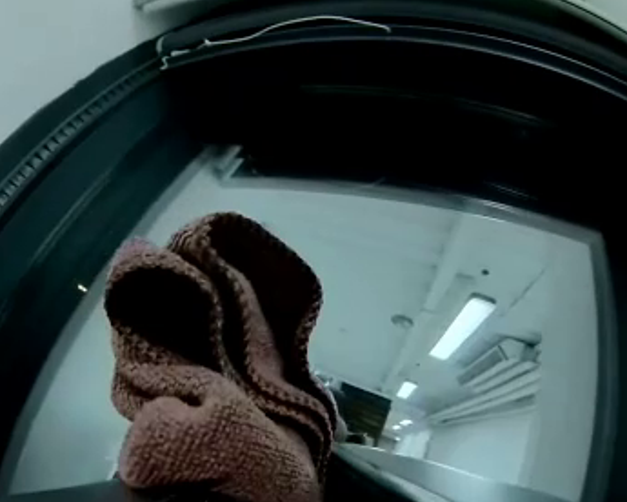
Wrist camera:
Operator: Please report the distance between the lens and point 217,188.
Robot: The camera is 22.8 in from point 217,188.
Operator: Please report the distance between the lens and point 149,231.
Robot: The camera is 17.2 in from point 149,231.
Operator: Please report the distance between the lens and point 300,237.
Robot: The camera is 100.1 in from point 300,237.
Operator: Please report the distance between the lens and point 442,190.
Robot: The camera is 15.4 in from point 442,190.
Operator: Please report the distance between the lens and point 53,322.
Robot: The camera is 11.4 in from point 53,322.
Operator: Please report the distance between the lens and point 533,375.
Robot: The camera is 77.6 in from point 533,375.
